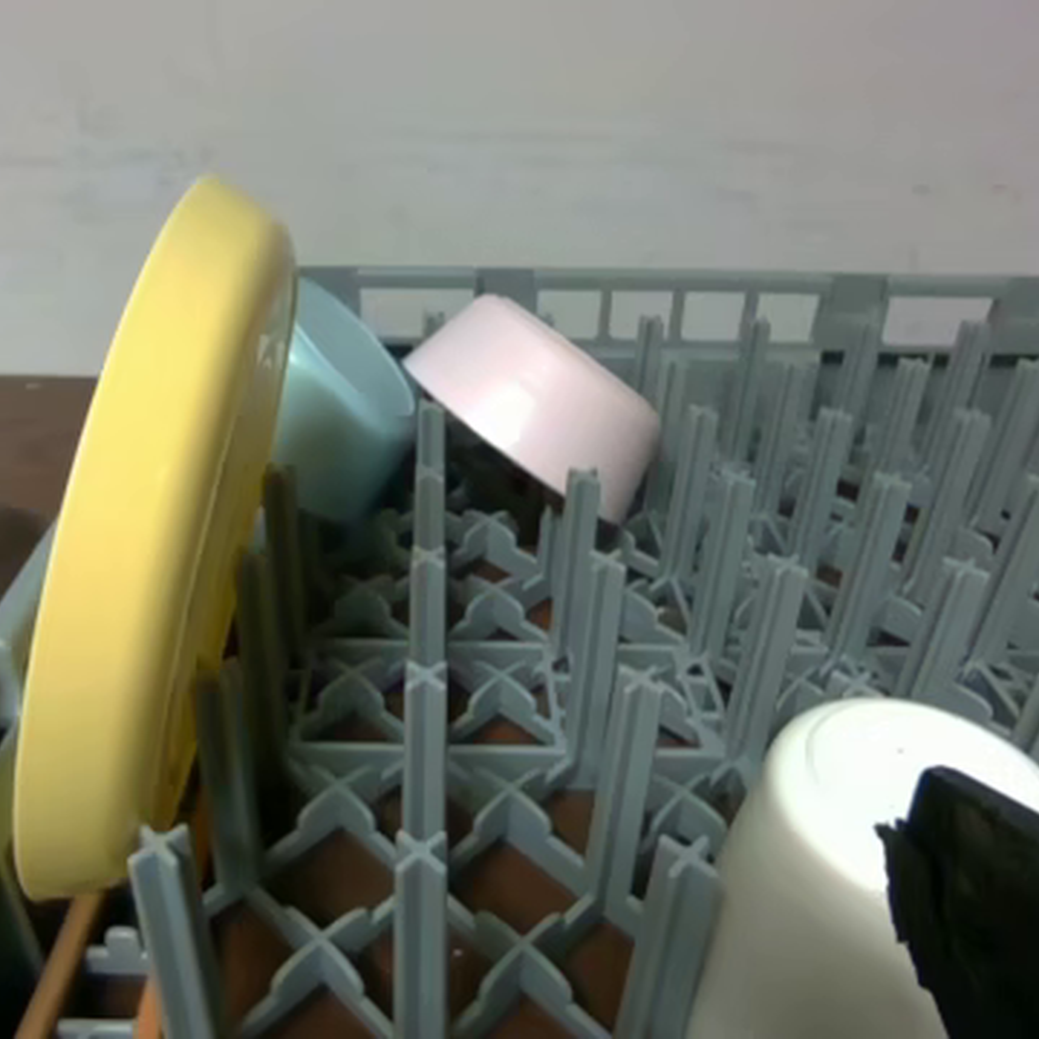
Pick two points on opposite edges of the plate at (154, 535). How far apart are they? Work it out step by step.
Real span ≈ 15.4 cm
Opposite edges: (62, 897), (238, 191)
Apparent span = √((238 − 62)² + (897 − 191)²) = 728 px
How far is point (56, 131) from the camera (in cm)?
53.6
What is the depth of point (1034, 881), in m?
0.07
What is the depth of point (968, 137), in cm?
52.9
